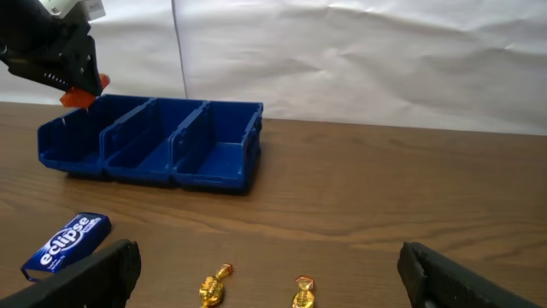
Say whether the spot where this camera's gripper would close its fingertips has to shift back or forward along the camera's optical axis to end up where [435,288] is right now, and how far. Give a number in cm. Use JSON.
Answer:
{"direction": "back", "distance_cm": 2.0}

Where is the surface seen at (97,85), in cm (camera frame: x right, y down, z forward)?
(-23.6, -9.6, 37.7)

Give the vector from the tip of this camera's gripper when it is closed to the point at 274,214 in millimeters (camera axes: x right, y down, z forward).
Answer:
(3, 43, 261)

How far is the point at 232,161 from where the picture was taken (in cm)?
46.4

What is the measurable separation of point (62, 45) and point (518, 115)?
2.486 feet

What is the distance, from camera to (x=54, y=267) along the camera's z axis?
0.860ft

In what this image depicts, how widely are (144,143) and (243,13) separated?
291 mm

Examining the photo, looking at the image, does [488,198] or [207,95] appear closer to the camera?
[488,198]

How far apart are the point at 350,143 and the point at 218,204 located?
282 mm

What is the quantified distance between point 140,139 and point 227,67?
0.23 meters

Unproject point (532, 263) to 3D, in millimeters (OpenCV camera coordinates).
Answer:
(280, 115, 299)

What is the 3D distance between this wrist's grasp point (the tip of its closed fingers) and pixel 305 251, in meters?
0.23

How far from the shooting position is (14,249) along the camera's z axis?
307 mm

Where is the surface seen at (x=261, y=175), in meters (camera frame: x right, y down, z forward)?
(-0.017, 0.029, 0.433)

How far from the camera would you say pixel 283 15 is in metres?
0.50

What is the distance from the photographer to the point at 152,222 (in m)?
0.34

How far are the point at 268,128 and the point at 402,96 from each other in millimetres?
276

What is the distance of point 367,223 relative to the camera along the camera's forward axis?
0.35m

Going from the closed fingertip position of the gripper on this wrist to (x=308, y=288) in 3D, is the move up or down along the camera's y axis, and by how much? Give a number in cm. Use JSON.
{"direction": "down", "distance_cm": 9.4}

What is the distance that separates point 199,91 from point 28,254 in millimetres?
404

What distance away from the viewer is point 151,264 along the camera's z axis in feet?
0.96

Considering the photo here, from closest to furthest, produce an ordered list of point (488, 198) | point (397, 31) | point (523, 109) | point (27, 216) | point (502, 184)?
point (27, 216) < point (488, 198) < point (502, 184) < point (397, 31) < point (523, 109)

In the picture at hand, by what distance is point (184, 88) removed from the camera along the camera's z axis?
1.980ft

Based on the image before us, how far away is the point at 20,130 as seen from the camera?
554 millimetres

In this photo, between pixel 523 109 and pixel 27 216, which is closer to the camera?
pixel 27 216

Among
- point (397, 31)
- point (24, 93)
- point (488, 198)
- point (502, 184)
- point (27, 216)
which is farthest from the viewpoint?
point (24, 93)

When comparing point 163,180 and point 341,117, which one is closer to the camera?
point 163,180
